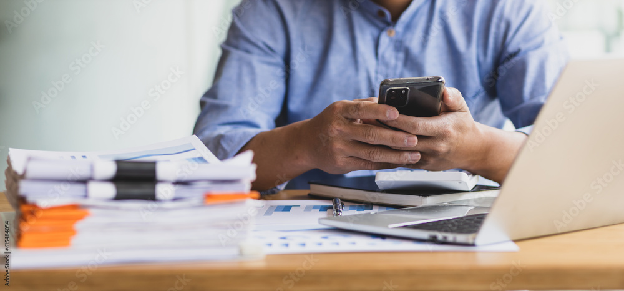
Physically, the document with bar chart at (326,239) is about 27 centimetres in length.
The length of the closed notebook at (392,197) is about 25 centimetres.
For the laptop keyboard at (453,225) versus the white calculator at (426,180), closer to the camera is the laptop keyboard.
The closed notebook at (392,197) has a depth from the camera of 81 centimetres.
